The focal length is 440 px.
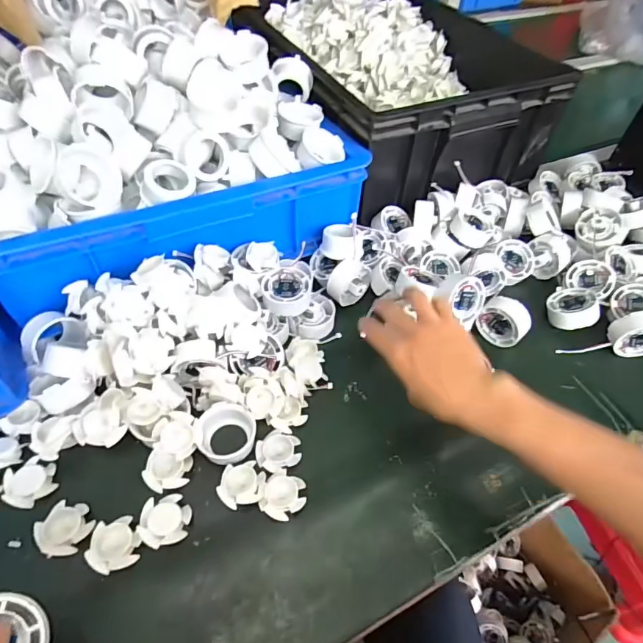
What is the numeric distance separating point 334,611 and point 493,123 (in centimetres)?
57.4

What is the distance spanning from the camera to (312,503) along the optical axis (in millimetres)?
383

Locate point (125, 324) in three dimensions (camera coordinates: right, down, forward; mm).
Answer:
(-182, 4, 419)

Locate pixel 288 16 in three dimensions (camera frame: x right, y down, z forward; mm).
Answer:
(-52, -486, 736)

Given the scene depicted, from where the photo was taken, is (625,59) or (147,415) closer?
(147,415)

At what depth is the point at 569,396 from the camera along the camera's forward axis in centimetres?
47.9

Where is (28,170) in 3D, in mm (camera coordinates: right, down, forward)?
(-289, -148, 457)

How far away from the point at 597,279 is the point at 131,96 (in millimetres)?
570

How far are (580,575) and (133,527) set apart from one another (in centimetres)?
83.9

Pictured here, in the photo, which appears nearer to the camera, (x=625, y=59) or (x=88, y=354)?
(x=88, y=354)

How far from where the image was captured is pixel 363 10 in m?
0.731

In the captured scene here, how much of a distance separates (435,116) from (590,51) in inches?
33.64

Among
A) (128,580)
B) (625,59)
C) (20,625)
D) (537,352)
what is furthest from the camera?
(625,59)

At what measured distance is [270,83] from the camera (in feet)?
1.863

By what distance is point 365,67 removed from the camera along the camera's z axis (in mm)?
674

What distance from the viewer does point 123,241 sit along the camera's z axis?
0.442 m

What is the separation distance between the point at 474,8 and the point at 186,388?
55.08 inches

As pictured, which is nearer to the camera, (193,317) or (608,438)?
(608,438)

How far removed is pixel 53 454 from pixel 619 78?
4.697 feet

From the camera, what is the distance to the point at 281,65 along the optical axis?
1.851 feet

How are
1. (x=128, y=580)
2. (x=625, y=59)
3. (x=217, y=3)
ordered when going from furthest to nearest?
1. (x=625, y=59)
2. (x=217, y=3)
3. (x=128, y=580)

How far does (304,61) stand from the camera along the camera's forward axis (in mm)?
573

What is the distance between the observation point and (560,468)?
1.006 ft
